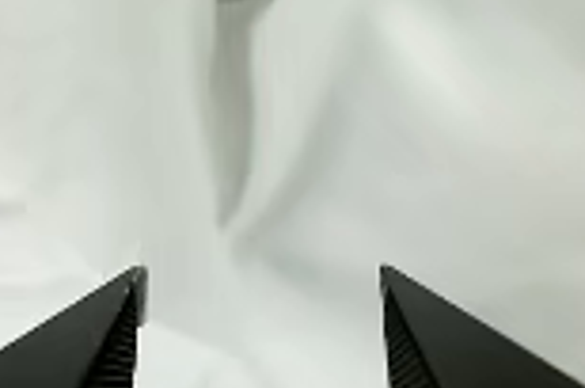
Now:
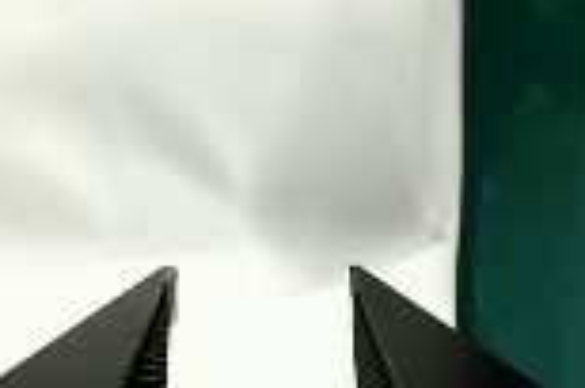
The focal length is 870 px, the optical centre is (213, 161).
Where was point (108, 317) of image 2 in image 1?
on the gripper
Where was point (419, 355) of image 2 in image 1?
on the gripper
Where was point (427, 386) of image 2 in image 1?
on the gripper
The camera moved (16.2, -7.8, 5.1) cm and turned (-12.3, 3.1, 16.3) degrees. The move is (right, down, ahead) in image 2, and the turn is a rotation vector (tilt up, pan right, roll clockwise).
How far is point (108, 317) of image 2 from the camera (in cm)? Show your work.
Same point in image 1: it moves with the camera, so can't triangulate
Depth by eye ≈ 13.9 cm
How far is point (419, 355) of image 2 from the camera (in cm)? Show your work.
Same point in image 1: it moves with the camera, so can't triangulate
Depth by eye ≈ 13.4 cm
